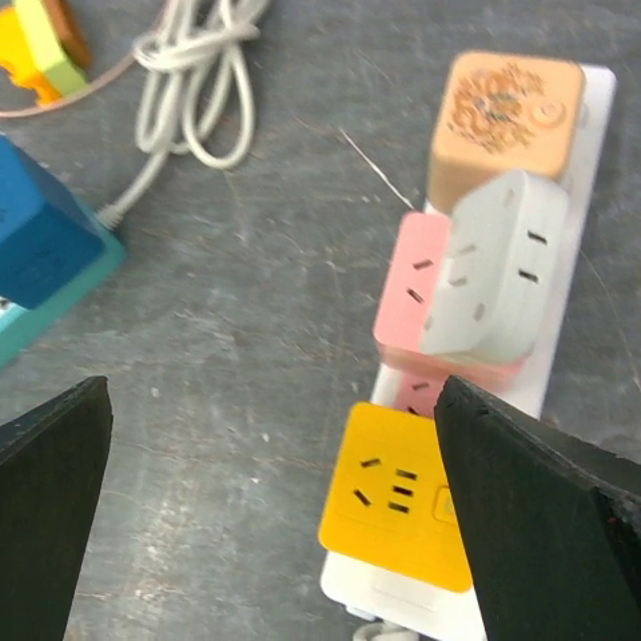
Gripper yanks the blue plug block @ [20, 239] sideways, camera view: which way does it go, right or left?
right

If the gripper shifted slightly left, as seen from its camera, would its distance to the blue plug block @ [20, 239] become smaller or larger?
smaller

